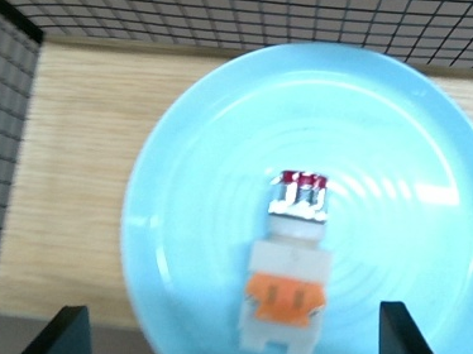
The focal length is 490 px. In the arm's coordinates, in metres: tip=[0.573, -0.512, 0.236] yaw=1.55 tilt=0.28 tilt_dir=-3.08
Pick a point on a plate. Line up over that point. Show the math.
Plate: at (415, 238)
Spot straight below the gripper: (248, 293)
Offset right in the image ≈ 0.082 m
Offset up in the image ≈ 0.022 m
Image right, in the arm's axes = (cos(yaw), sin(yaw)) = (cos(1.55), sin(1.55)) = (0.021, 1.000)
Image up, in the arm's axes = (-sin(yaw), cos(yaw)) = (-1.000, 0.021)
Move = offset right × image right + offset up × image up = 0.082 × (0.021, 1.000) + 0.022 × (-1.000, 0.021) = (-0.020, 0.082) m
Goal = tip + move = (0.573, -0.512) + (-0.020, 0.082) = (0.553, -0.430) m
Length of the move = √((-0.020)² + 0.082²) = 0.084 m
Lined up before the move (within 0.02 m)? 0.084 ≥ 0.02, so no
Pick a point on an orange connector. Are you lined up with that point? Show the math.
Orange connector: at (290, 277)
Spot straight below the gripper: (248, 293)
Offset right in the image ≈ 0.018 m
Offset up in the image ≈ 0.006 m
Image right, in the arm's axes = (cos(yaw), sin(yaw)) = (cos(1.55), sin(1.55)) = (0.021, 1.000)
Image up, in the arm's axes = (-sin(yaw), cos(yaw)) = (-1.000, 0.021)
Move = offset right × image right + offset up × image up = 0.018 × (0.021, 1.000) + 0.006 × (-1.000, 0.021) = (-0.006, 0.018) m
Goal = tip + move = (0.573, -0.512) + (-0.006, 0.018) = (0.567, -0.494) m
Length of the move = √((-0.006)² + 0.018²) = 0.019 m
Lined up (within 0.02 m)? 0.019 < 0.02, so yes
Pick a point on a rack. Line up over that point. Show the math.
Rack: at (89, 163)
Spot straight below the gripper: (248, 293)
Offset right in the image ≈ -0.087 m
Offset up in the image ≈ 0.062 m
Image right, in the arm's axes = (cos(yaw), sin(yaw)) = (cos(1.55), sin(1.55)) = (0.021, 1.000)
Image up, in the arm's axes = (-sin(yaw), cos(yaw)) = (-1.000, 0.021)
Move = offset right × image right + offset up × image up = -0.087 × (0.021, 1.000) + 0.062 × (-1.000, 0.021) = (-0.064, -0.086) m
Goal = tip + move = (0.573, -0.512) + (-0.064, -0.086) = (0.509, -0.598) m
Length of the move = √((-0.064)² + (-0.086)²) = 0.107 m
Lined up before the move (within 0.02 m)? 0.107 ≥ 0.02, so no
